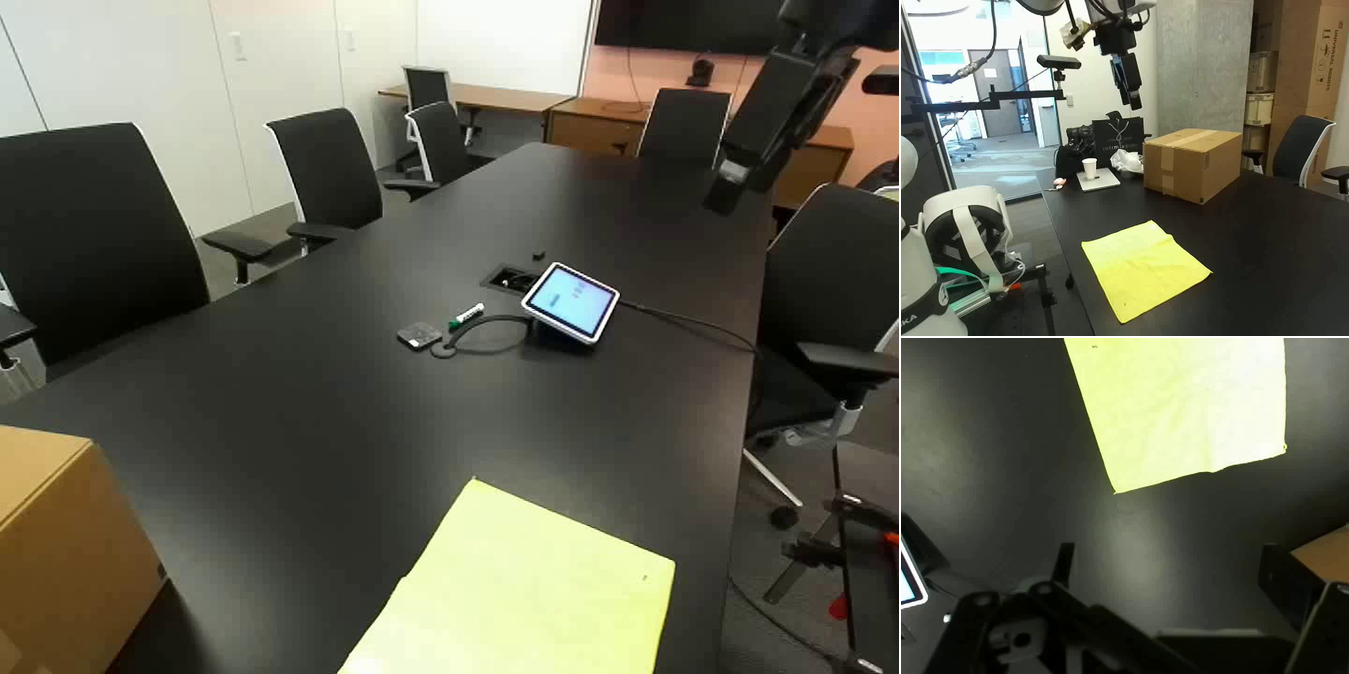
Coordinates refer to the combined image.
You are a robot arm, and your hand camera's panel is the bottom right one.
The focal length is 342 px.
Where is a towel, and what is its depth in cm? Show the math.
Position in the image: (1188, 407)
Edge pixels: (1088, 416), (1286, 413)
Size in the image = sqrt((1286 - 1088)**2 + (416 - 413)**2) = 198 px
Actual size ~ 37.5 cm
Depth = focal length * actual size / size in the image = 342 * 37.5 / 198 = 64.8 cm
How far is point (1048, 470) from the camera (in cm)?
69.4
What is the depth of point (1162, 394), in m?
0.626
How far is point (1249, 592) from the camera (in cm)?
89.2
